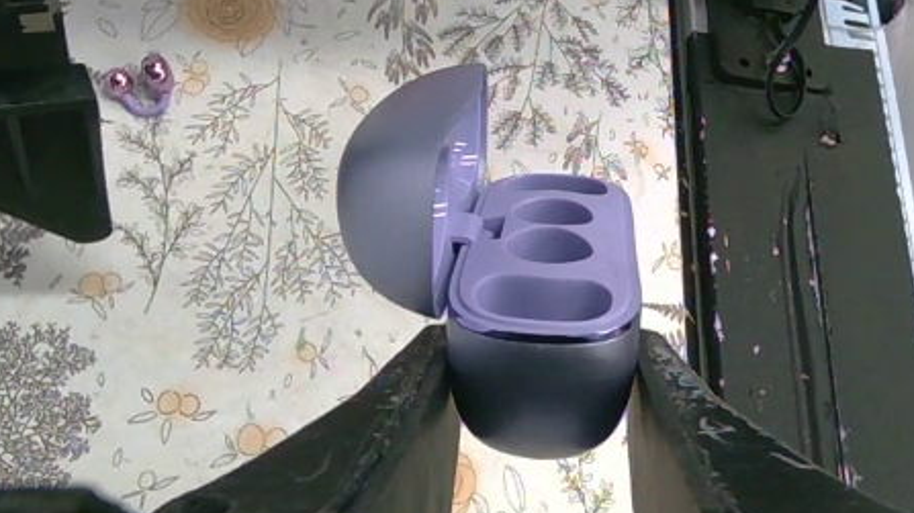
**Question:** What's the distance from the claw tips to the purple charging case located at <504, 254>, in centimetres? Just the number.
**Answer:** 2.8

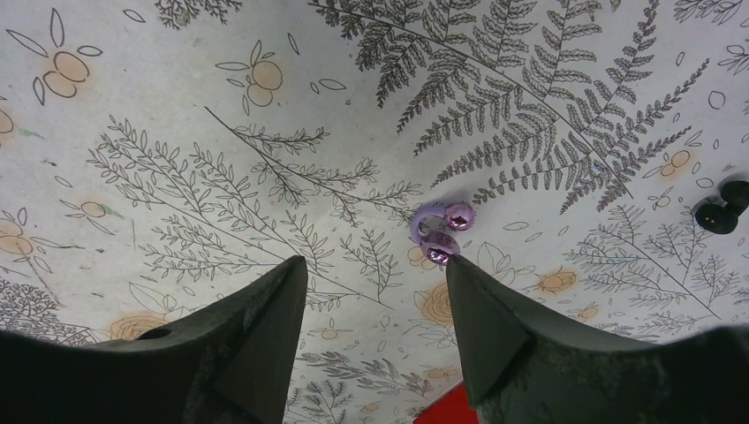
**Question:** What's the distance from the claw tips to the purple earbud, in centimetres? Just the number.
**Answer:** 3.7

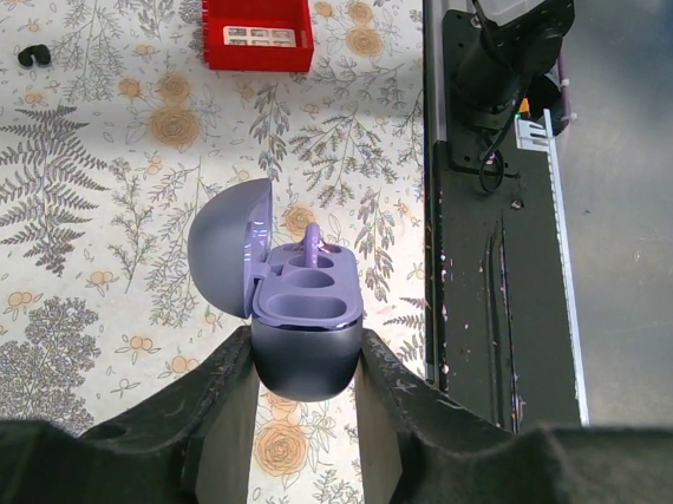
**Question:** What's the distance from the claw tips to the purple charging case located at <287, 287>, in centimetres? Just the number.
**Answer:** 3.1

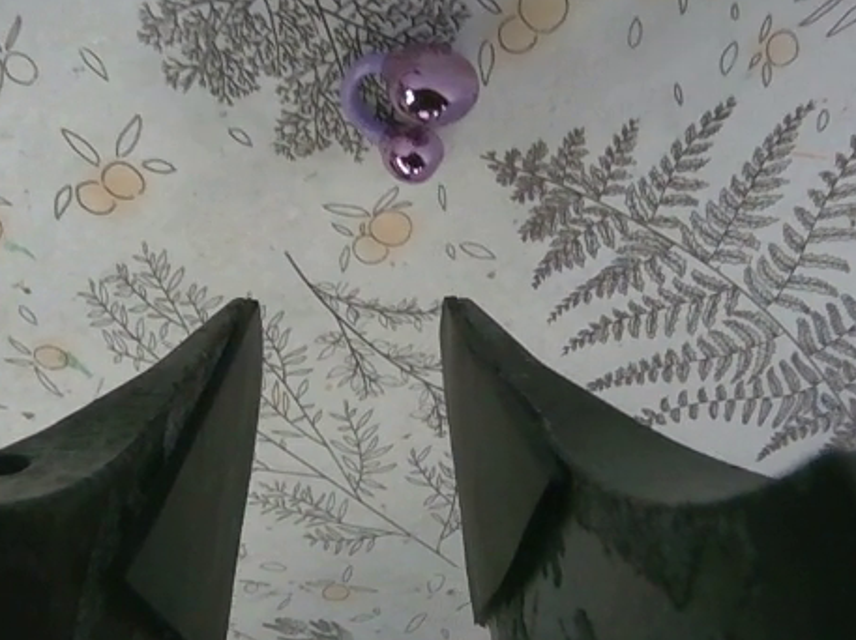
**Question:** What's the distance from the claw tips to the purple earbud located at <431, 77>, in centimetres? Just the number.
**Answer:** 4.8

